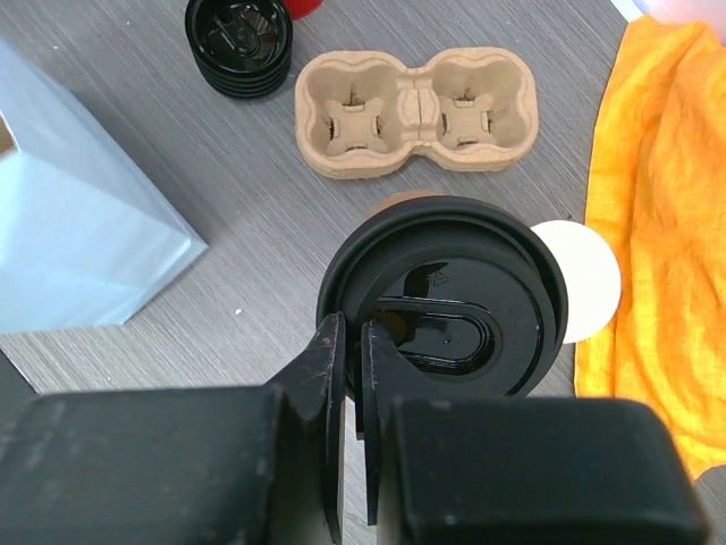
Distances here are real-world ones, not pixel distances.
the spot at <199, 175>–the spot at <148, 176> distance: 4.9 centimetres
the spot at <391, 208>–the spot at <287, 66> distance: 31.8 centimetres
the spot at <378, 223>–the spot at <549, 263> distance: 5.9 centimetres
